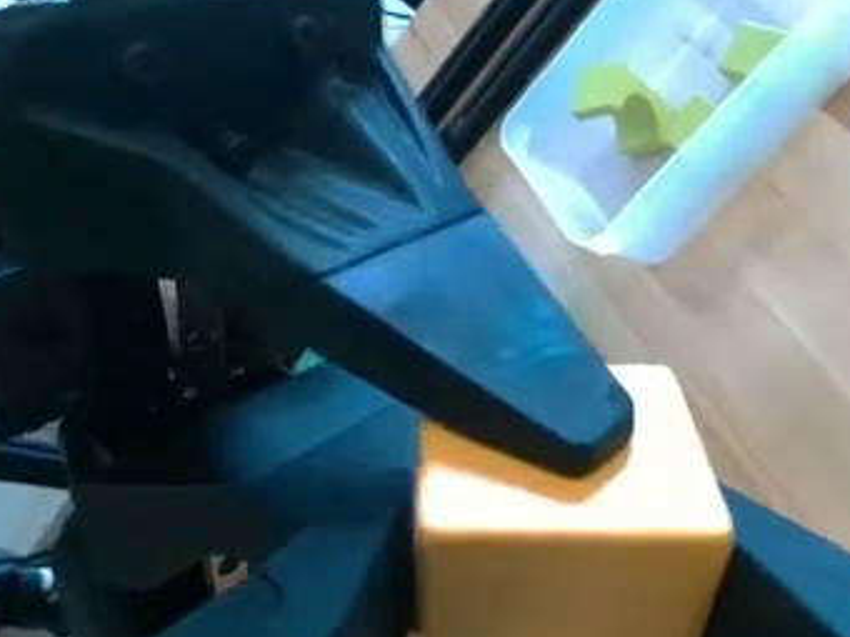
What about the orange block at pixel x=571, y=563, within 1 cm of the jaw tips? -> No
